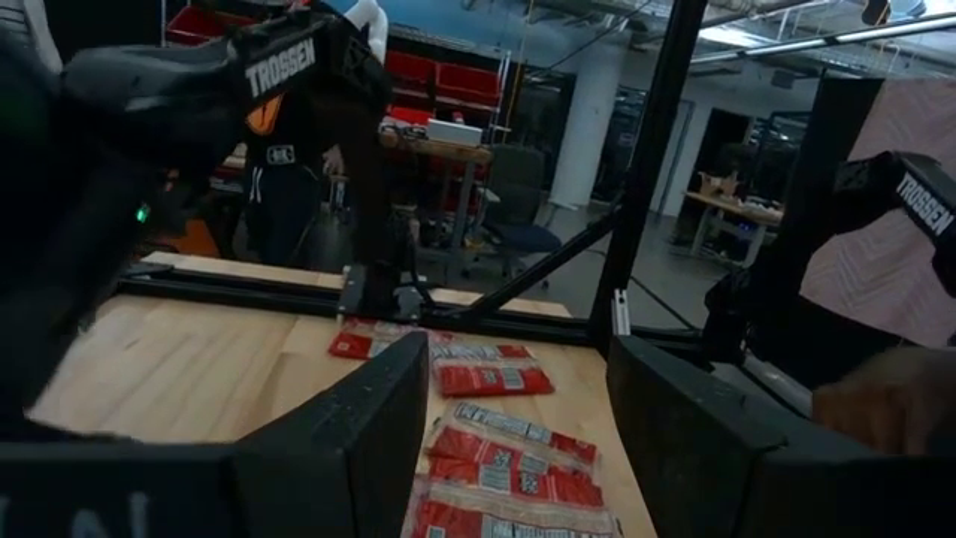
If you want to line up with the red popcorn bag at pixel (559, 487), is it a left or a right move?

Right.

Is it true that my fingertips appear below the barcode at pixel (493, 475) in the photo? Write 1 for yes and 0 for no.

0.

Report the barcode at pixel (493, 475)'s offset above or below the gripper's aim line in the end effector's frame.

Down 259mm.

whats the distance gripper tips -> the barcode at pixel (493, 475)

About 356mm.

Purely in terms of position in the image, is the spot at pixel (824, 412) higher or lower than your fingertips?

Lower.

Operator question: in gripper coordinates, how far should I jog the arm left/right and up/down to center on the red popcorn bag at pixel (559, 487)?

Right 59mm / down 272mm.

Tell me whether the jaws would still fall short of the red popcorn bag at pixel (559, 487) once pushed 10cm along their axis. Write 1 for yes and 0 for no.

1

